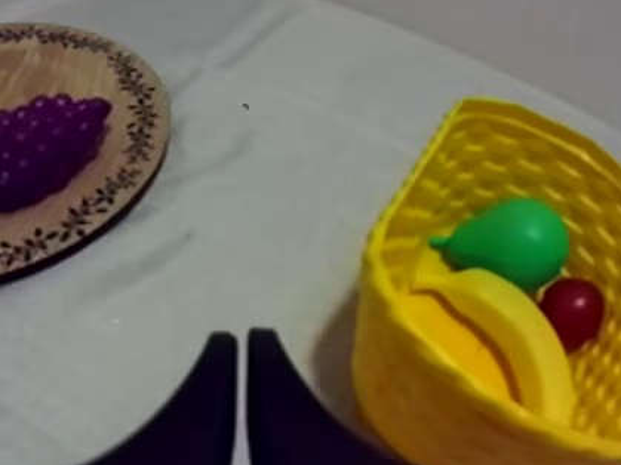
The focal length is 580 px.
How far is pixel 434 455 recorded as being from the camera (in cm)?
24.4

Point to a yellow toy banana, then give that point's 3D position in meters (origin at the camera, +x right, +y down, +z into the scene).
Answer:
(513, 336), at (0.121, 0.062, 0.325)

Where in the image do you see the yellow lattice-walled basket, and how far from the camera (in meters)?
(405, 384), 0.230 meters

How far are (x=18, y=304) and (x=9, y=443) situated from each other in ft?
0.28

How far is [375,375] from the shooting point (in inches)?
9.98

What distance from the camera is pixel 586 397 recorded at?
314 mm

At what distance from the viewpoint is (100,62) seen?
0.45m

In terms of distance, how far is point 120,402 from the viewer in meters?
0.28

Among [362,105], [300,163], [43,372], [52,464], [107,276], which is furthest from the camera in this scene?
[362,105]

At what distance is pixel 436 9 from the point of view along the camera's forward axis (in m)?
0.60

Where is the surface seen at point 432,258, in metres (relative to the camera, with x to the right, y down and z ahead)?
(0.083, 0.018, 0.386)

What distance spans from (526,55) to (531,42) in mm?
17

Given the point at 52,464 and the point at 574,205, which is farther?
the point at 574,205

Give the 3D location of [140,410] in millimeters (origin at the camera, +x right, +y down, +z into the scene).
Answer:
(-86, 92, 275)

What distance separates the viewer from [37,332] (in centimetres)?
28.8

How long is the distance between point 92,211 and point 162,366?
0.366ft

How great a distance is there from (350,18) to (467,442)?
1.651 ft

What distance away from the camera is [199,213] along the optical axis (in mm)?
371

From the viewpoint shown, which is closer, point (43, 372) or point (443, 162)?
point (43, 372)

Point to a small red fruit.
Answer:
[571, 308]

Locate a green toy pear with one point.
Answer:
[512,240]
